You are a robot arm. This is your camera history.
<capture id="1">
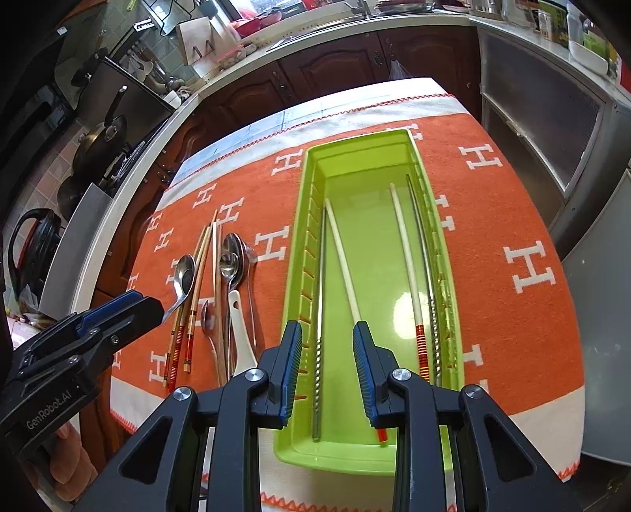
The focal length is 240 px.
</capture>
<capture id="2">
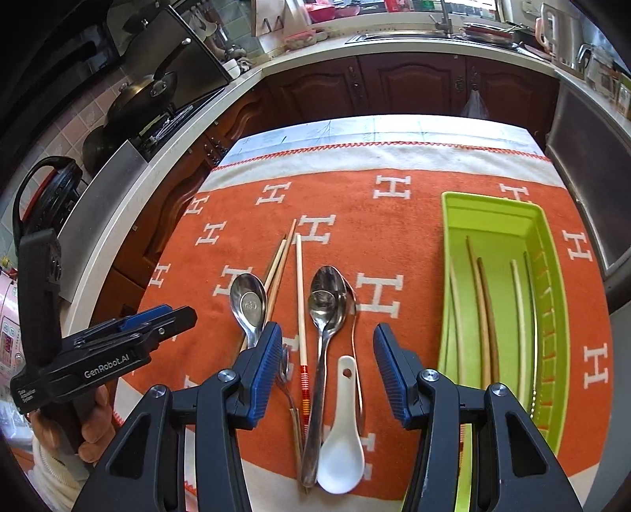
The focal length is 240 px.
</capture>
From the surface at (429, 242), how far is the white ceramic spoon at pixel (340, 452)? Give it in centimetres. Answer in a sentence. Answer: The vector from the surface at (429, 242) to the white ceramic spoon at pixel (340, 452) has a length of 22.2 cm.
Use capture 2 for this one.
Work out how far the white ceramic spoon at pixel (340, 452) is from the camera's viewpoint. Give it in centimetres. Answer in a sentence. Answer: From the lens, the white ceramic spoon at pixel (340, 452) is about 15.8 cm away.
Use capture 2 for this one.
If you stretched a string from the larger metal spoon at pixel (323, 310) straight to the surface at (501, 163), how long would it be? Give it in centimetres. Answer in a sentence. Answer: A straight line from the larger metal spoon at pixel (323, 310) to the surface at (501, 163) would be 33.7 cm long.
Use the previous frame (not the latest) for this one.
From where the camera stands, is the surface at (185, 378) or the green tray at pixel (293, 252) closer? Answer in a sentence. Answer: Of the surface at (185, 378) and the green tray at pixel (293, 252), the one in front from the camera's view is the green tray at pixel (293, 252).
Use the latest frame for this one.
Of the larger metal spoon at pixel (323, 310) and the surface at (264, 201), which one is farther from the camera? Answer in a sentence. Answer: Between the surface at (264, 201) and the larger metal spoon at pixel (323, 310), the one lying at greater depth is the surface at (264, 201).
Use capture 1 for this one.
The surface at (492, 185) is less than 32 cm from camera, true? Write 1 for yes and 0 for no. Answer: 1
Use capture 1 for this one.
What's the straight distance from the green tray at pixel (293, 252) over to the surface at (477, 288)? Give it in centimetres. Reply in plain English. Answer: Straight-line distance, the green tray at pixel (293, 252) to the surface at (477, 288): 15.5 cm.
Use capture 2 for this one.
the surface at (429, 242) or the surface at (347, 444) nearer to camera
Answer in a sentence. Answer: Looking at the surface at (429, 242) and the surface at (347, 444), what sits nearer the lens is the surface at (347, 444).
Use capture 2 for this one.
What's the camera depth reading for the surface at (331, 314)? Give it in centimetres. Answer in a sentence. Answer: In camera coordinates, the surface at (331, 314) has a depth of 22.0 cm.
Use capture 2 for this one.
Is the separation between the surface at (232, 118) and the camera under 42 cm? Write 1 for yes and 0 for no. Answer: 0
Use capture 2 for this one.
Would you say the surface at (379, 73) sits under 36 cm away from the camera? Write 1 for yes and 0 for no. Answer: 0
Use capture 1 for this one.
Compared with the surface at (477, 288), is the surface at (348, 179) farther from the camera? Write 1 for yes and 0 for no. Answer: 1
